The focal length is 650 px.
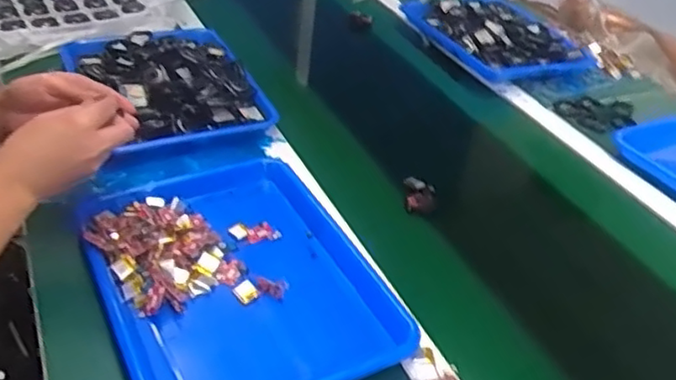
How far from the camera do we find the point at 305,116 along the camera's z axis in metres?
1.578

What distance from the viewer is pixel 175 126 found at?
2.716ft

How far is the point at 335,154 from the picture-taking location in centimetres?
164.2

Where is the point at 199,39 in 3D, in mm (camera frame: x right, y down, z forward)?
(-218, -238, 1031)

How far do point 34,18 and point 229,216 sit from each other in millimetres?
536

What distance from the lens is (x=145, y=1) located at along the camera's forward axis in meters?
1.125

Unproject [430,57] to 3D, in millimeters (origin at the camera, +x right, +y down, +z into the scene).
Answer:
(167, -237, 1172)

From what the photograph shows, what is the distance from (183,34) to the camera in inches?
41.55

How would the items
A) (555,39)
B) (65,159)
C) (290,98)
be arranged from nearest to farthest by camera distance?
(65,159)
(555,39)
(290,98)

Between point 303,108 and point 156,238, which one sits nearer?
point 156,238

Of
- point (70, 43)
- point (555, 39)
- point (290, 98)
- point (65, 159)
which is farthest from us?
point (290, 98)

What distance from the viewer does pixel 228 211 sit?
2.533 feet

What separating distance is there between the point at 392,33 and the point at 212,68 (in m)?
0.379

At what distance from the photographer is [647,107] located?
1.069m

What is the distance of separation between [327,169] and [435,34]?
58.6 centimetres

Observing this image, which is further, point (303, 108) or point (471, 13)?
point (303, 108)

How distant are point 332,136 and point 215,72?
69.3 cm

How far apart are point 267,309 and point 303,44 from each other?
115.6 cm

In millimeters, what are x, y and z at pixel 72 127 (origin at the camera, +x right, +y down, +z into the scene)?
(-250, -59, 616)

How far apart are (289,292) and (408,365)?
13.5cm

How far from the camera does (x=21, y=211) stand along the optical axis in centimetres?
60.7

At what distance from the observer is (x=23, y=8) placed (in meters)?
1.086

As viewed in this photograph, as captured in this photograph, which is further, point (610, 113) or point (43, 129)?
point (610, 113)
